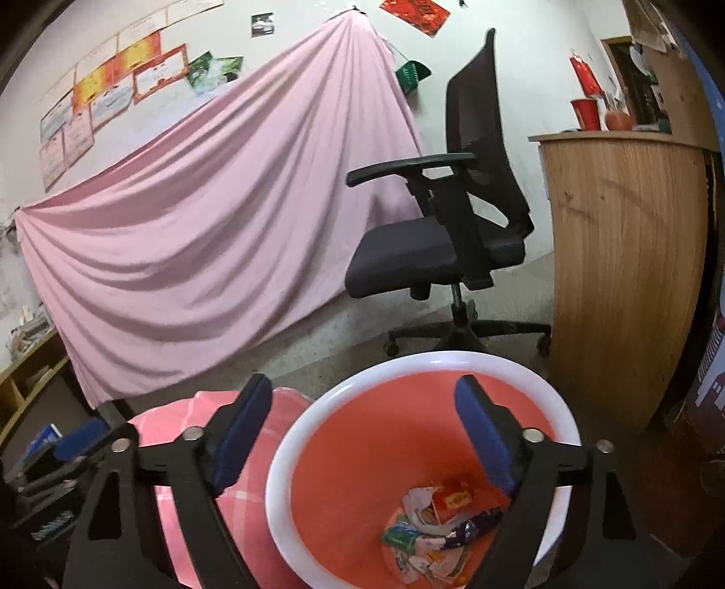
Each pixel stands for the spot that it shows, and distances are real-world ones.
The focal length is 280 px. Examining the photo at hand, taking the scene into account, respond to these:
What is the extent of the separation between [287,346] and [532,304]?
1107 mm

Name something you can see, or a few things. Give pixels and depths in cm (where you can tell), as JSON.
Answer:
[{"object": "black mesh office chair", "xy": [434, 217]}, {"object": "pink sheet", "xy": [218, 217], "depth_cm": 87.6}, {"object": "curved wooden counter", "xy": [625, 271]}, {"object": "bare concrete floor", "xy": [343, 357], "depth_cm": 121.6}]

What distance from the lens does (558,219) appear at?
1.597ft

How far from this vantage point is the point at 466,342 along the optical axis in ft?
2.611

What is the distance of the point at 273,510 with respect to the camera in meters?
0.183

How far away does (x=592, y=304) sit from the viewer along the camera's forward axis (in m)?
0.464

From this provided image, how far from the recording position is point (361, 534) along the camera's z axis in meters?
0.298

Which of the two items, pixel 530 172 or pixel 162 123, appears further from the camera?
pixel 530 172

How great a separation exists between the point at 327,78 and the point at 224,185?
0.585 metres

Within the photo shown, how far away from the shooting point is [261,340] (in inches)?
41.58

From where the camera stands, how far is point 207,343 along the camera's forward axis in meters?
0.995

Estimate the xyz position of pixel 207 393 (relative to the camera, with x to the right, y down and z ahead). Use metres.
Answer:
(-0.226, 0.136, 0.356)

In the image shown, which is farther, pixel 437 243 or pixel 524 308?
pixel 524 308

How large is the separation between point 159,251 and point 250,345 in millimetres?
525

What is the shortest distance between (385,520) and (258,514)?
29.0 centimetres

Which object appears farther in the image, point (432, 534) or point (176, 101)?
point (176, 101)

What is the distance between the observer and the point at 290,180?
0.936m

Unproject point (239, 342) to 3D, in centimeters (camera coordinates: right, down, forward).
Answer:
(-47.4, 15.8, 101.6)
